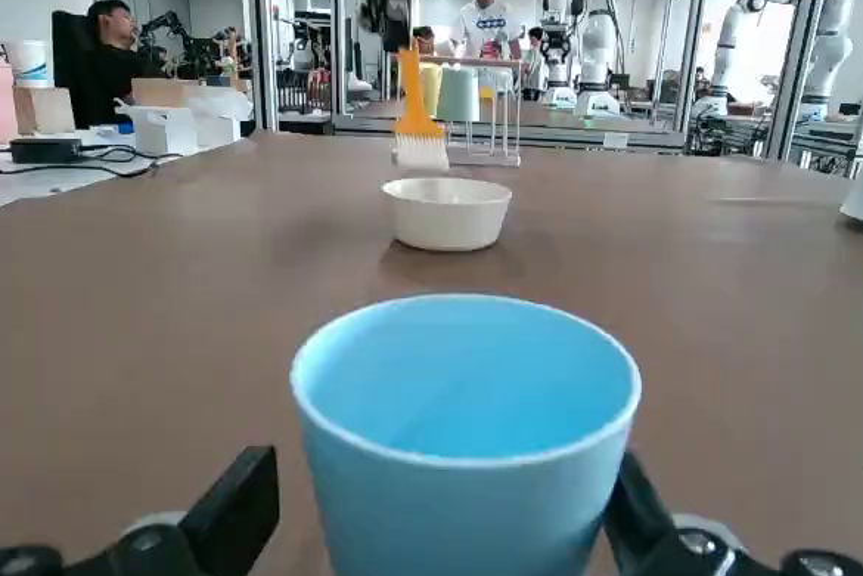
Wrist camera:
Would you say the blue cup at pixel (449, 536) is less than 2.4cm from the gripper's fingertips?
No
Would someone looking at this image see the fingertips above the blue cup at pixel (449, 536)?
Yes
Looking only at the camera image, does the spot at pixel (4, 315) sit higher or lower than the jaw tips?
Higher
